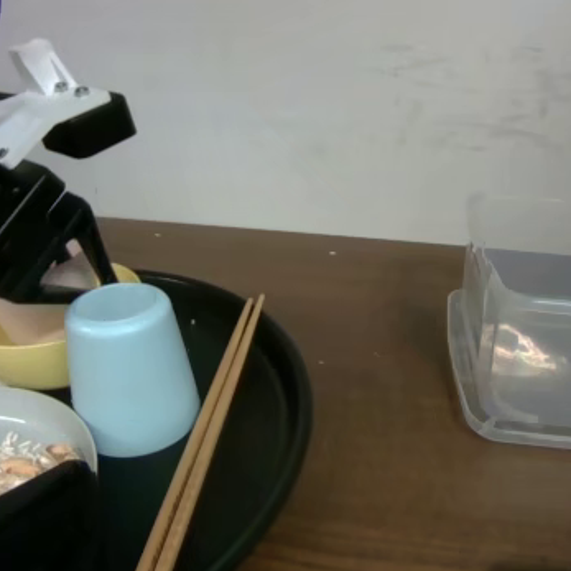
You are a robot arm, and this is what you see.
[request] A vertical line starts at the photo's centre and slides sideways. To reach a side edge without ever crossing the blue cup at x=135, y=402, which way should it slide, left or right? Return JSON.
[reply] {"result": "right"}
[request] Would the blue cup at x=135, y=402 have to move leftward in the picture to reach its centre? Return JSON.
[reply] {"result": "no"}
